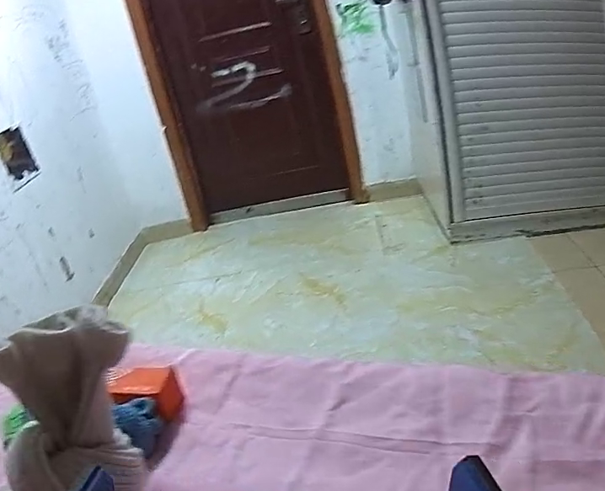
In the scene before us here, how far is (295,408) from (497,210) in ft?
6.207

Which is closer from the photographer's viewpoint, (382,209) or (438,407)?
(438,407)

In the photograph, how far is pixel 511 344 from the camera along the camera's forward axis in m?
1.415

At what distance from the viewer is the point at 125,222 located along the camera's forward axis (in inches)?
98.11

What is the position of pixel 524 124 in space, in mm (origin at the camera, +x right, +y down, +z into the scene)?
(835, -486, 1809)

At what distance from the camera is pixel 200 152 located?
8.359 ft

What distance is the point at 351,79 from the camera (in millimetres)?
2349

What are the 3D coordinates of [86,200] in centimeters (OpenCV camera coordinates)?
(-93.9, -22.5, 213.3)

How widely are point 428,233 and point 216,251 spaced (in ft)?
3.160

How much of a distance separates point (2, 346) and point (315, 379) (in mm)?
165

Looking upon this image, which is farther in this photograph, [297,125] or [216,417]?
[297,125]

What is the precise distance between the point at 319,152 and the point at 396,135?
1.259 ft

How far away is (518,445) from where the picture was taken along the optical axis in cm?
20.9

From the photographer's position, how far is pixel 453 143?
185.7 cm

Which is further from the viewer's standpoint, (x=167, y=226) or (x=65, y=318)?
(x=167, y=226)

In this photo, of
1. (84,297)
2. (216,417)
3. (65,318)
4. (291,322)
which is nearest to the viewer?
(65,318)

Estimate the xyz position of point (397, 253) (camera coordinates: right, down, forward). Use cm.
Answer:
(37.8, 2.5, 204.9)

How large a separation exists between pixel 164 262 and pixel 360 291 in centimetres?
103.7

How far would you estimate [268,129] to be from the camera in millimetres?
2500

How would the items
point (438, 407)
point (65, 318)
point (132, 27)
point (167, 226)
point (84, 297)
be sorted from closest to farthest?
point (65, 318) < point (438, 407) < point (84, 297) < point (132, 27) < point (167, 226)

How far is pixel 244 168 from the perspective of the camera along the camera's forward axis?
2.585 meters

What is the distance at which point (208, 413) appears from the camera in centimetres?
27.5

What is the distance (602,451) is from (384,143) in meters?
2.391
